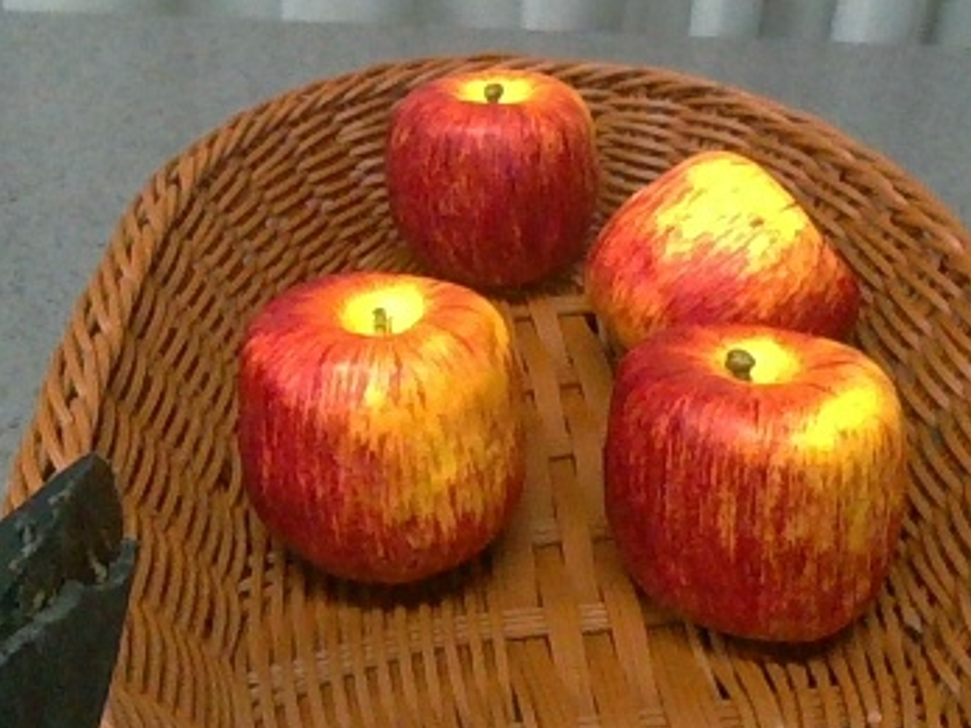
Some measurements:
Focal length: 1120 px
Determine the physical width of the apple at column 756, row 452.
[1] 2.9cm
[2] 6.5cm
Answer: [2] 6.5cm
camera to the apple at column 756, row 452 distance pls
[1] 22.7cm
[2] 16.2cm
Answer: [1] 22.7cm
